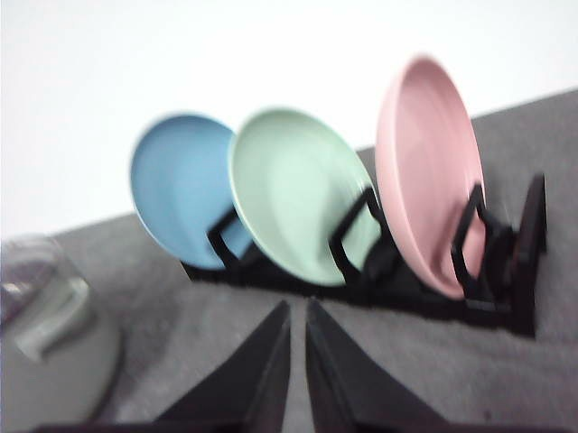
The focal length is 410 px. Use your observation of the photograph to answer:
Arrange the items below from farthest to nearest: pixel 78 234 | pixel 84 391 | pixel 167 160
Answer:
pixel 78 234
pixel 167 160
pixel 84 391

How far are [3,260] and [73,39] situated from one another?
1.426 feet

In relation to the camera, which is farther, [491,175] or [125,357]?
[491,175]

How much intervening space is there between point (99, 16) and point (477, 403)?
2.483 ft

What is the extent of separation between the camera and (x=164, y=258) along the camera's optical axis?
626 mm

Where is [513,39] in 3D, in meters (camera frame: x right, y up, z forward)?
(0.342, 0.279, 0.648)

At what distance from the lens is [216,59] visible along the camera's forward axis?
27.63 inches

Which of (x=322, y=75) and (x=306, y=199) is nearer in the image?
(x=306, y=199)

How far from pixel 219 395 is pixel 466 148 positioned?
408 millimetres

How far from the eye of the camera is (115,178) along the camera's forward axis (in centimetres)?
82.2

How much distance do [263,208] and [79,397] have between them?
23.3 centimetres

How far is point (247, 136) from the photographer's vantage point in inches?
16.34

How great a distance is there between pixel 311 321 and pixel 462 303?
10.69 inches

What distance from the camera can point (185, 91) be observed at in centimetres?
73.1

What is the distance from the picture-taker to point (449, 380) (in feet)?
1.023

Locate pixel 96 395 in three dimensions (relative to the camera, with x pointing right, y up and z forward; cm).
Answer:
(-18.4, -16.5, 37.5)

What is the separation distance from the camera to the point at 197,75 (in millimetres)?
716

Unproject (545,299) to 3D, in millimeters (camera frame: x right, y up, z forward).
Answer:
(210, -71, 346)

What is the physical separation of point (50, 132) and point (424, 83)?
0.720m

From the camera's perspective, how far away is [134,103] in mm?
748

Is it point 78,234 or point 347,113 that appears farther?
point 78,234

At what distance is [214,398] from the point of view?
7.4 cm

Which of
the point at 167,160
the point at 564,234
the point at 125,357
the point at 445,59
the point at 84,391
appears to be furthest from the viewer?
the point at 445,59
